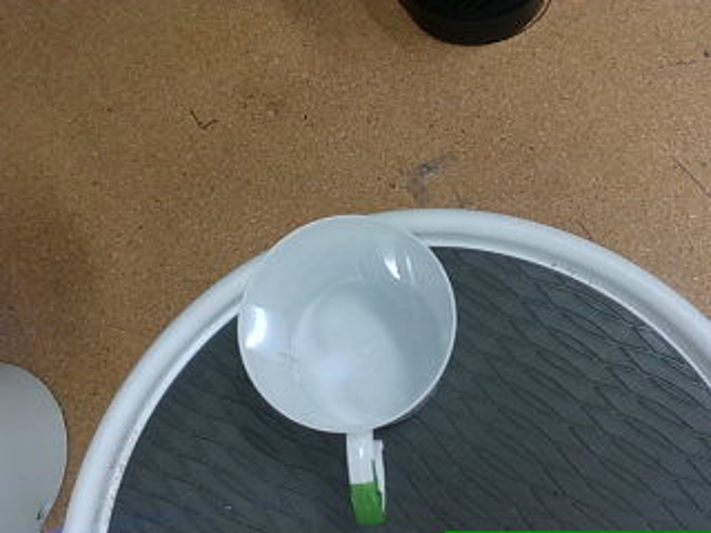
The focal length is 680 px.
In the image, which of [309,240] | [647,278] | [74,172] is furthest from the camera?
[74,172]

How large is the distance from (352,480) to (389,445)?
2.92 inches

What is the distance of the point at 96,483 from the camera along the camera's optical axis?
0.291 metres

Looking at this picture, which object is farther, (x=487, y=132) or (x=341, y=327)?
(x=487, y=132)

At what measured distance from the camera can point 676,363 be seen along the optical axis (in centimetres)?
28.4

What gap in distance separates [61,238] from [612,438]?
0.433 m

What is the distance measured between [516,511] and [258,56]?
0.425m

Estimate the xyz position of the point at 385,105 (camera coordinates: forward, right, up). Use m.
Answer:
(0.536, 0.015, 0.127)

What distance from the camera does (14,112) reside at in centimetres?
57.7

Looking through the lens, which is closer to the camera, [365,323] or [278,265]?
[278,265]

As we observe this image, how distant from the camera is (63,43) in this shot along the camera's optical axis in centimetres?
59.4

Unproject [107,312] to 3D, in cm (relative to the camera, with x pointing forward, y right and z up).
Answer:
(51.0, -19.3, -3.4)

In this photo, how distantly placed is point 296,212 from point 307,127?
7.2cm

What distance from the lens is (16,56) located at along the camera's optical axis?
1.953 feet

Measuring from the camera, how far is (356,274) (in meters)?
0.289

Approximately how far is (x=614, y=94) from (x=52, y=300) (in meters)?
0.452

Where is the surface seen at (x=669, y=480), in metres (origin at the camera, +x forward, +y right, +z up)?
(0.272, 0.120, -0.085)

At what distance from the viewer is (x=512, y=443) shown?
11.12 inches

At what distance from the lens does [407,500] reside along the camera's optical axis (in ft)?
0.923

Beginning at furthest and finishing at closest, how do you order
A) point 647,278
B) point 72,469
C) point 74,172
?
point 74,172 > point 72,469 > point 647,278

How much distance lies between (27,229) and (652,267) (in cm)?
47.0

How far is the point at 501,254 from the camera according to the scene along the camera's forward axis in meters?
0.305

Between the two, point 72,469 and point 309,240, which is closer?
point 309,240
